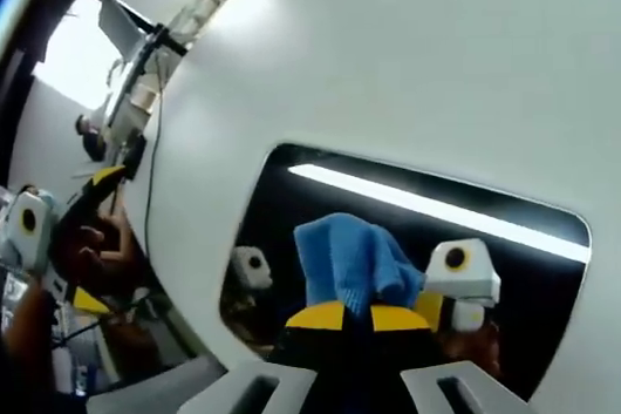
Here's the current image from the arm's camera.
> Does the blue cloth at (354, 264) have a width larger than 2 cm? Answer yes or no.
yes
